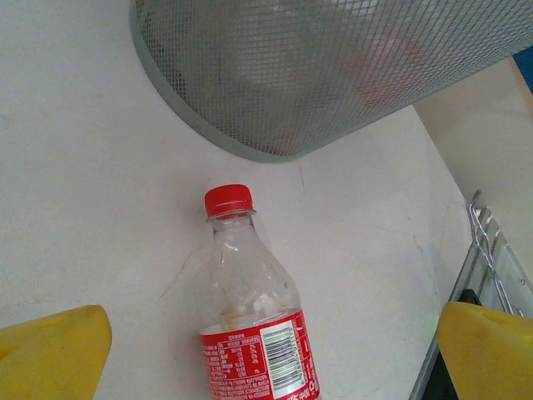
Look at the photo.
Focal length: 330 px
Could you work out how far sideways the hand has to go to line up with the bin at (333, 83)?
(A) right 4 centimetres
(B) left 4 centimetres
A
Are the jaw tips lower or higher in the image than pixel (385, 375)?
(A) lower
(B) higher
B
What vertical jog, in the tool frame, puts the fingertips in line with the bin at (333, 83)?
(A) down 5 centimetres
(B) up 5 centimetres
B
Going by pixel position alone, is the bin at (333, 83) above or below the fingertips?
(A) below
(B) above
B
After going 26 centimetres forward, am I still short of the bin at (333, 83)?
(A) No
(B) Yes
A
